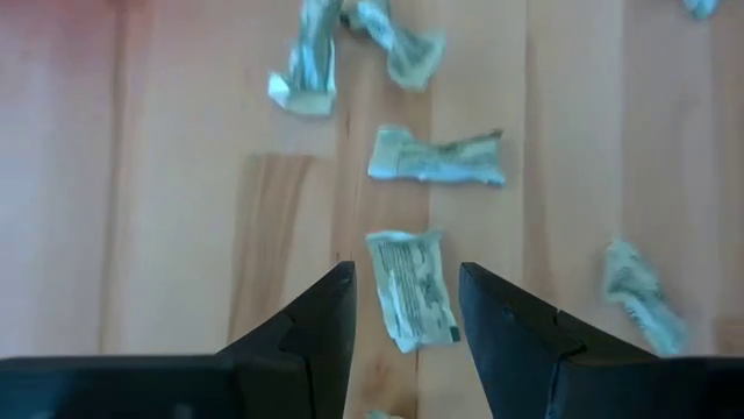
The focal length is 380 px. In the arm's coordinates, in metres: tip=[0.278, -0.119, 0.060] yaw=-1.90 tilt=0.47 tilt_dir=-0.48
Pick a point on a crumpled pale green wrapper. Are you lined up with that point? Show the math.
Crumpled pale green wrapper: pixel (409, 286)
Where the gripper would land: (389, 271)
Offset right in the image: about 0.010 m
Offset up in the image: about -0.006 m
Image right, in the arm's axes = (cos(yaw), sin(yaw)) = (cos(-1.90), sin(-1.90)) = (-0.323, -0.946)
Image up, in the arm's axes = (-sin(yaw), cos(yaw)) = (0.946, -0.323)
Move = offset right * image right + offset up * image up = 0.010 * (-0.323, -0.946) + (-0.006) * (0.946, -0.323) = (-0.009, -0.008) m
Target = tip + move = (0.278, -0.119) + (-0.009, -0.008) = (0.269, -0.127) m
Distance to move = sqrt((-0.009)^2 + (-0.008)^2) = 0.012 m
Lined up (within 0.02 m)? 0.012 < 0.02, so yes
